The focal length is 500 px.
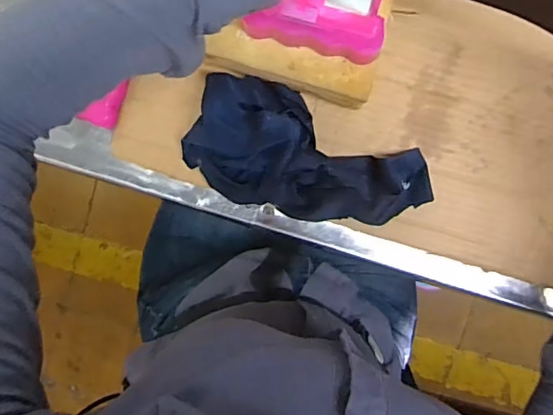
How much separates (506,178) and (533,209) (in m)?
0.040

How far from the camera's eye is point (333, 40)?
376mm

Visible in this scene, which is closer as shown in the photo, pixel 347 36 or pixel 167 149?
pixel 347 36

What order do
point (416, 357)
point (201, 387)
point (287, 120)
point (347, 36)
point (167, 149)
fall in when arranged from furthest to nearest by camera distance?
point (416, 357), point (167, 149), point (287, 120), point (347, 36), point (201, 387)

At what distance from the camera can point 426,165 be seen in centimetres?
49.8

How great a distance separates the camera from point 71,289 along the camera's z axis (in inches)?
50.96

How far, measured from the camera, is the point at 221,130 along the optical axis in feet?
1.584

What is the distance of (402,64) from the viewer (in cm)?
49.8

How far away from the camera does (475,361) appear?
3.968 ft

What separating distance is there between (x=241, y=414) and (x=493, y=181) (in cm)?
35.4

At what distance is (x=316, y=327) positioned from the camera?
42.8 cm

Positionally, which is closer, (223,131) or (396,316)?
(223,131)

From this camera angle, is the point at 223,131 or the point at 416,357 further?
the point at 416,357

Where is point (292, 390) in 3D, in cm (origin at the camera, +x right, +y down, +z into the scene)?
(0.9, 10.5, 29.1)

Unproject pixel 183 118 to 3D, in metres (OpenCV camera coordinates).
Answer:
(-0.095, -0.091, 0.519)

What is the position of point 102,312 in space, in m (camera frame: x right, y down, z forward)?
(-0.444, 0.267, 1.288)

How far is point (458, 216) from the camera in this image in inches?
20.05

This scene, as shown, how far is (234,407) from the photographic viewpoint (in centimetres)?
26.6

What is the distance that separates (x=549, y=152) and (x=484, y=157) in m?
0.062

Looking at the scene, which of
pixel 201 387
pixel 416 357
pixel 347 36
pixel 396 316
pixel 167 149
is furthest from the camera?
pixel 416 357

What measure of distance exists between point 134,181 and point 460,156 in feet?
1.083

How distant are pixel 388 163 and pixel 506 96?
131 millimetres

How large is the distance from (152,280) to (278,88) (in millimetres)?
313
